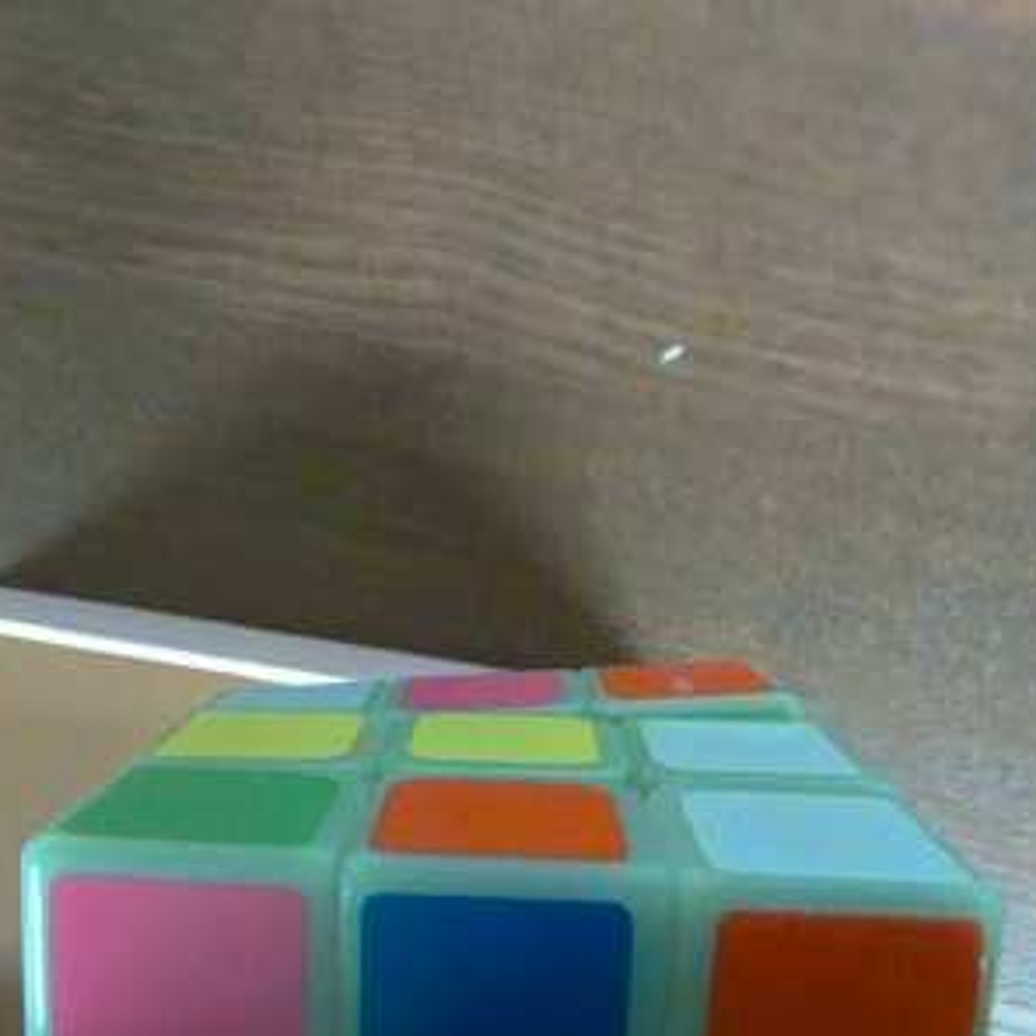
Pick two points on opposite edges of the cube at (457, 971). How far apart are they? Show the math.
Real size ≈ 1.8 cm
Endpoints: (344, 967), (666, 979)
Size in pixels = sqrt((666 - 344)^2 + (979 - 967)^2) = 322 px
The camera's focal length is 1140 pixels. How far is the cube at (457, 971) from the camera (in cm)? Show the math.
Depth = focal length * real size / size in pixels = 1140 * 1.8 / 322 = 6.4 cm
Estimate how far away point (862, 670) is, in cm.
29.0
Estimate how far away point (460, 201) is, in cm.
29.5
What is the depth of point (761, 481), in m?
0.29
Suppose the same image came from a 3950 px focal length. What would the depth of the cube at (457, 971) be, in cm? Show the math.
Depth = focal length * real size / size in pixels = 3950 * 1.8 / 322 = 22.1 cm
